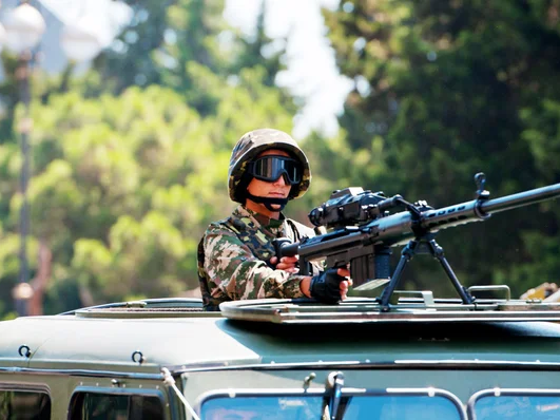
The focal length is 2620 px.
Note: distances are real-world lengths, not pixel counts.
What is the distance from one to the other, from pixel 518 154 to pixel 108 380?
32.9 meters

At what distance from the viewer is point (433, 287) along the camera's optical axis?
148 feet

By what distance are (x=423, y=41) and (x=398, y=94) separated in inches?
65.9

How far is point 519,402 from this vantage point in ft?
33.5

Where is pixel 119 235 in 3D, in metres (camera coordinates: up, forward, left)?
(-0.65, 65.74, 4.03)

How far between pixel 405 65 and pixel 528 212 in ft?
24.5

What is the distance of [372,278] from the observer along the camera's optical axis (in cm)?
1136

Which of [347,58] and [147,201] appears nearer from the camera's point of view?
[347,58]

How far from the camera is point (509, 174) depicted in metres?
42.4

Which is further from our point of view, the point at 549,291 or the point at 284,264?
the point at 549,291

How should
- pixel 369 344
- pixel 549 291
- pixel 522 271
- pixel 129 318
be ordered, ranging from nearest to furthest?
pixel 369 344
pixel 129 318
pixel 549 291
pixel 522 271

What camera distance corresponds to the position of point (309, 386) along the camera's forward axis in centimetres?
991

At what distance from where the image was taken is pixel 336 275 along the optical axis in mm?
11430

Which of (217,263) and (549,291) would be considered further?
(549,291)

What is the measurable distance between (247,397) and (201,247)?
155 inches

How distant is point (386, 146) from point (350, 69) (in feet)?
11.8

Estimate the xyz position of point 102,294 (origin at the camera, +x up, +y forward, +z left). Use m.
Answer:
(-2.23, 68.74, 4.65)

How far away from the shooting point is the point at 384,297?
1074 cm

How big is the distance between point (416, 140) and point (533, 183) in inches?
168

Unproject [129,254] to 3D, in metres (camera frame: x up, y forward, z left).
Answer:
(-1.14, 66.43, 3.83)

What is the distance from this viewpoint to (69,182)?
228 feet

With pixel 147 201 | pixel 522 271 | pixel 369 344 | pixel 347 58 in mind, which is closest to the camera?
pixel 369 344

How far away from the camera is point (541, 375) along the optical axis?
34.0ft
